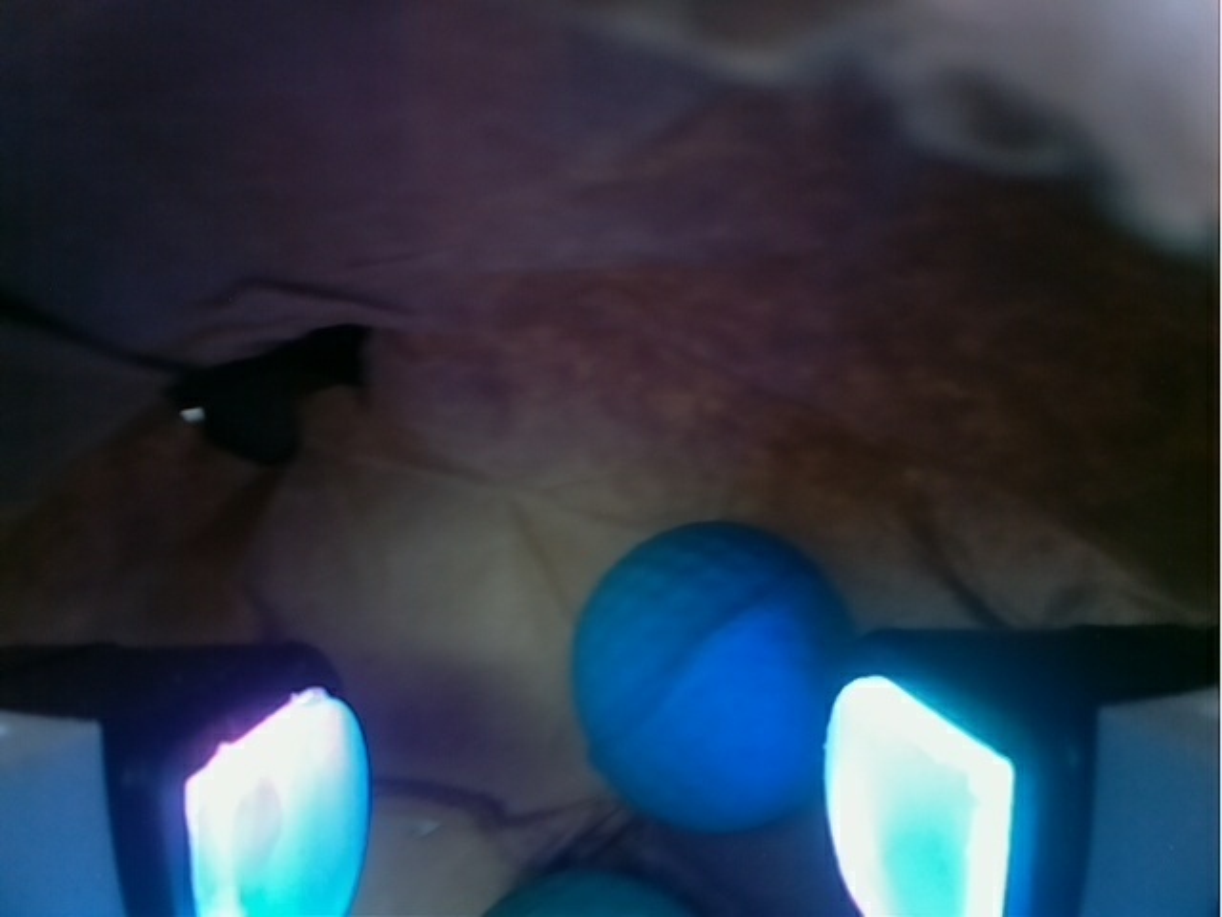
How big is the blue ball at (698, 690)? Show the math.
Actual span ≈ 3.9 cm
Opposite edges: (665, 821), (742, 525)
Span in the image = √((742 - 665)² + (821 - 525)²) = 306 px
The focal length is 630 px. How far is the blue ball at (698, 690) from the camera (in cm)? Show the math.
Distance from the camera = focal length × actual span / span in the image = 630 × 3.9 / 306 = 8.0 cm
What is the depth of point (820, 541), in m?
0.11
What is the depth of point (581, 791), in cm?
9.9
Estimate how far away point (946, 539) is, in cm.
10.1
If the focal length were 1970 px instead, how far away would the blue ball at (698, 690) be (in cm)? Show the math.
Distance from the camera = focal length × actual span / span in the image = 1970 × 3.9 / 306 = 25.1 cm
